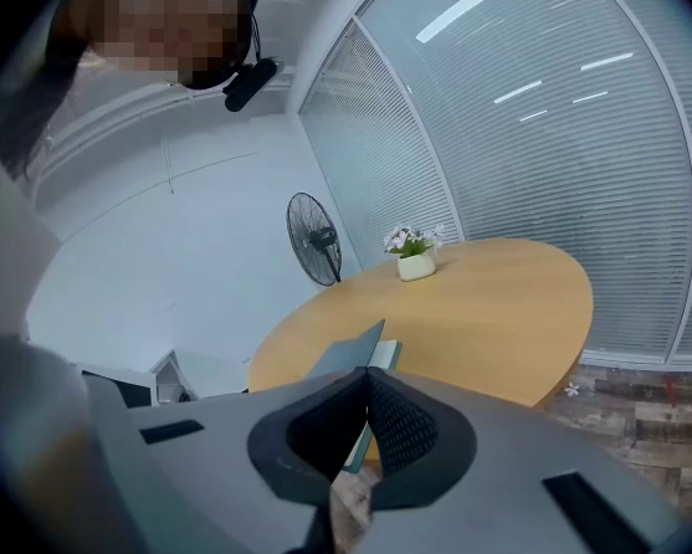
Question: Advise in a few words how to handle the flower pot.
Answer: Grip the pot gently, keeping it upright.

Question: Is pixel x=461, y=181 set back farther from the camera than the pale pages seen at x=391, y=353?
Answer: Yes.

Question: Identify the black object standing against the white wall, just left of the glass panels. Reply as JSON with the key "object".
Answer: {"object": "fan"}

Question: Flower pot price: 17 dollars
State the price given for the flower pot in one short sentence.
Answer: The flower pot costs 17 dollars.

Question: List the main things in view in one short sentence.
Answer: A wooden table, a potted plant with flowers, a book, a black fan and glass panels with blinds are in view.

